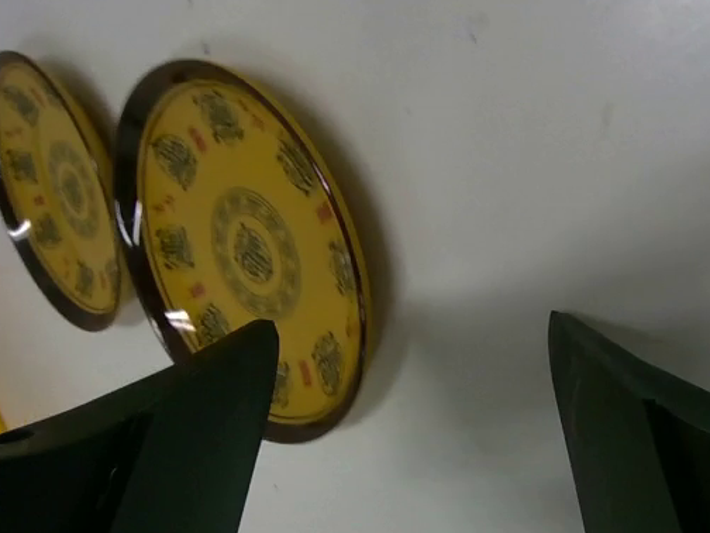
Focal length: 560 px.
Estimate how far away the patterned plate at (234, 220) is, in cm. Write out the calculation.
Physical size ≈ 14.7 cm
Edge pixels: (152, 70), (330, 427)
Apparent size = √((330 − 152)² + (427 − 70)²) = 399 px
Distance = focal length × physical size / apparent size = 560 × 14.7 / 399 = 20.6 cm
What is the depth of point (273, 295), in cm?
22.0
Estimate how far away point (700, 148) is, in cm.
11.9
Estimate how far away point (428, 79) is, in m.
0.154
